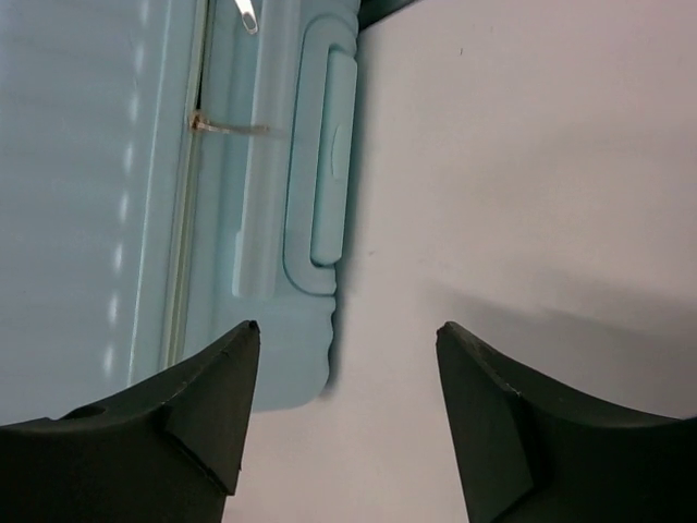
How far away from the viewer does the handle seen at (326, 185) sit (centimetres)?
30.1 cm.
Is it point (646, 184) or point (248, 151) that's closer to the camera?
Point (646, 184).
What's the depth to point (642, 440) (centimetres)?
4.7 cm.
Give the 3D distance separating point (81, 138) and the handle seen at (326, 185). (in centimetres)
14.9 cm.
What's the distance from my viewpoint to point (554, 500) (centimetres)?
6.7 cm.
